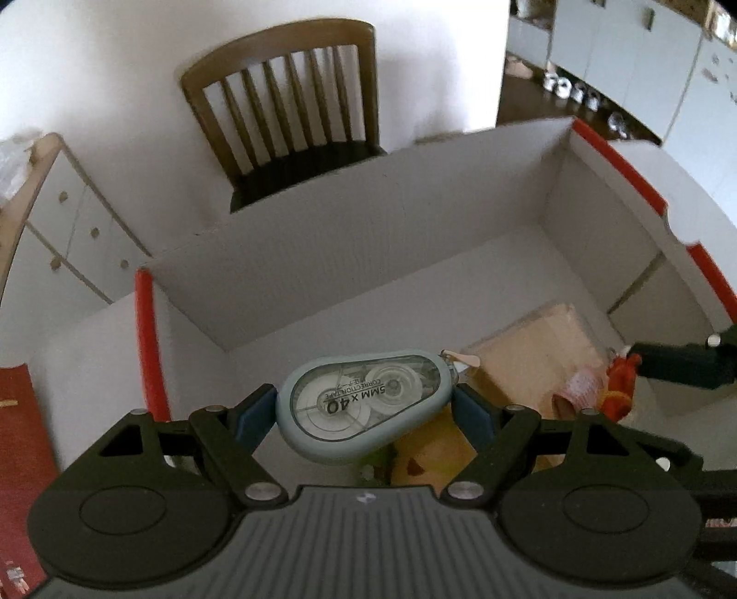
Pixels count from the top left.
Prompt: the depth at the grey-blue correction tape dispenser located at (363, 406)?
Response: ~0.146 m.

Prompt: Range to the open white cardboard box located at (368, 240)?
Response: ~0.200 m.

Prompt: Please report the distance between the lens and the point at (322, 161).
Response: ~0.840 m.

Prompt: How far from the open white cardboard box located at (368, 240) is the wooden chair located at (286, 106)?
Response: ~0.767 m.

